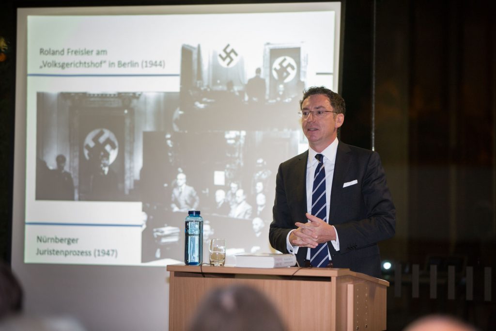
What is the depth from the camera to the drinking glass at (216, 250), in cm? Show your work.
Edges: (217, 238), (217, 266)
Real span across the view ≈ 13.0 cm
Apparent span = 266 - 238 = 28 px
Focal length ≈ 1210 px
Distance = focal length * real span / apparent span = 1210 * 13.0 / 28 = 561.8 cm
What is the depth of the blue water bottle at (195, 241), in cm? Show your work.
Edges: (194, 210), (193, 265)
Real span across the view ≈ 26.6 cm
Apparent span = sqrt((194 - 193)^2 + (265 - 210)^2) = 55 px
Distance = focal length * real span / apparent span = 1210 * 26.6 / 55 = 585.2 cm
